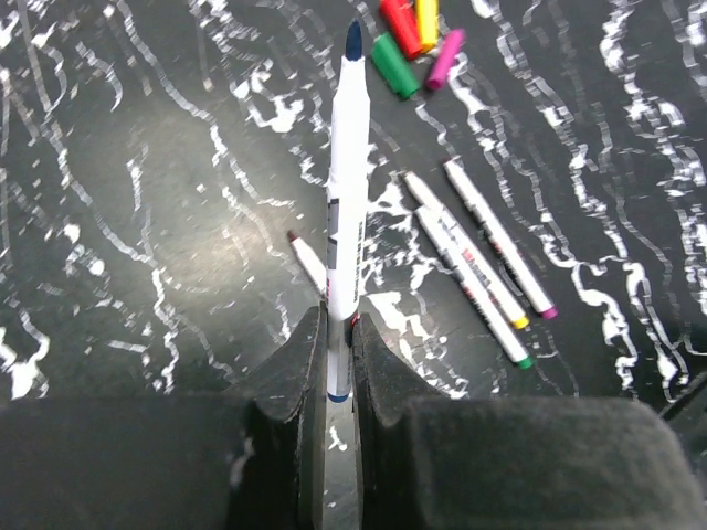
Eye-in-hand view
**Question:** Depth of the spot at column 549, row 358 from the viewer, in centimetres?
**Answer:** 30.1 centimetres from the camera.

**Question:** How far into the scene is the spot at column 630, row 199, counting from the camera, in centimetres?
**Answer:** Close to 34.0 centimetres.

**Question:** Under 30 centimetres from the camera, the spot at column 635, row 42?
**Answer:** No

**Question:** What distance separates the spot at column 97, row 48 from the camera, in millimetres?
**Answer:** Maybe 238 millimetres.

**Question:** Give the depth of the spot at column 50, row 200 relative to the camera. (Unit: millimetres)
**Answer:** Depth: 223 millimetres.

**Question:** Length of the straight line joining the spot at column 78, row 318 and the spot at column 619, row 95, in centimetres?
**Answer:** That's roughly 41.8 centimetres.

